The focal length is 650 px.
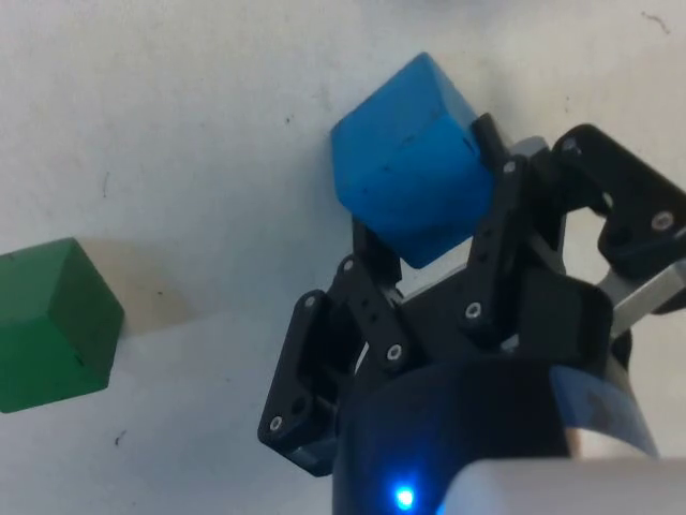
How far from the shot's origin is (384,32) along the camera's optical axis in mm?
243

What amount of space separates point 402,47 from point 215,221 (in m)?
0.11

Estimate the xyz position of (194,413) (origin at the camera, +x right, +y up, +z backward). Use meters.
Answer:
(-0.086, -0.082, -0.372)

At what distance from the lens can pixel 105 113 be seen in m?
0.25

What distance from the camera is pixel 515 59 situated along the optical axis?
0.835 ft

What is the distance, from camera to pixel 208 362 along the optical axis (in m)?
0.35

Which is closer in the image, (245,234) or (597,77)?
(597,77)

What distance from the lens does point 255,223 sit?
0.959ft

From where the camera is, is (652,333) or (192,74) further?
(652,333)

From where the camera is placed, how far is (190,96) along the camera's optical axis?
252 millimetres

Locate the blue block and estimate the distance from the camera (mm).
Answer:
[413,160], 216 mm

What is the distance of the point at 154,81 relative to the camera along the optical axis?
0.25 metres

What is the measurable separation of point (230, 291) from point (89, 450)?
15.0 centimetres

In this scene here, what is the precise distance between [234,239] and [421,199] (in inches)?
4.11

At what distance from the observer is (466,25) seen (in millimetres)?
244

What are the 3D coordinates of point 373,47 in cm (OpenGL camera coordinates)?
(1.1, 8.3, -24.6)

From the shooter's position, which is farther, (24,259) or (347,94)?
(24,259)

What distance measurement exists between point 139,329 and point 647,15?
0.863 feet
